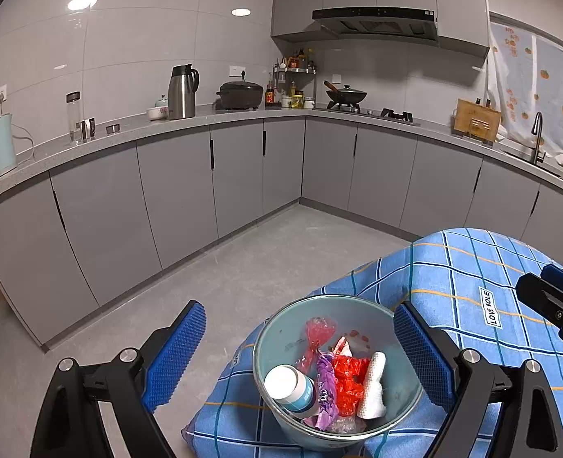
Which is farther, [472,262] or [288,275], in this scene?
[288,275]

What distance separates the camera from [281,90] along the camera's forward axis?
2.110 meters

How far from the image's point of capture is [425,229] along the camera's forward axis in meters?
1.491

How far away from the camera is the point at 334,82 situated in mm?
2003

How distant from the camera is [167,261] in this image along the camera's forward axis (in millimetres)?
1215

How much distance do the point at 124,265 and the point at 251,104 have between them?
1247mm

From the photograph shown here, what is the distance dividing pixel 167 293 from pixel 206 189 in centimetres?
57.2

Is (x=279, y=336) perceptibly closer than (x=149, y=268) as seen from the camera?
Yes

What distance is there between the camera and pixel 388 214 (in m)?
1.637

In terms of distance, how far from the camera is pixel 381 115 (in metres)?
1.550

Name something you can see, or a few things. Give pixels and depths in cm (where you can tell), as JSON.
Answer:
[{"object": "purple wrapper", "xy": [326, 392], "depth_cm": 24.5}, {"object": "white tissue roll", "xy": [374, 384], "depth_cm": 29.9}, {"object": "pink wrapper", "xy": [319, 331], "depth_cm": 35.6}, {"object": "glass bowl", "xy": [282, 337]}, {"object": "blue checked cloth", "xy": [454, 269], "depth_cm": 38.5}, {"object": "white bottle", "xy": [290, 388], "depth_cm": 27.2}]

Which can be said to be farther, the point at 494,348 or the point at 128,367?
the point at 494,348

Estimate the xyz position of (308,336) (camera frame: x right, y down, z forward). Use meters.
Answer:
(0.039, 0.166, 0.364)

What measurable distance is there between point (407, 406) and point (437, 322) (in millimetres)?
130

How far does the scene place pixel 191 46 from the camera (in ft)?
4.387

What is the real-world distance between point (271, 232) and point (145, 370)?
1.644m

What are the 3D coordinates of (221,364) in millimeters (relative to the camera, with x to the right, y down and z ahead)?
(-239, 519, 853)

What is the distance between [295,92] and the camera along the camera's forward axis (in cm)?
215.6
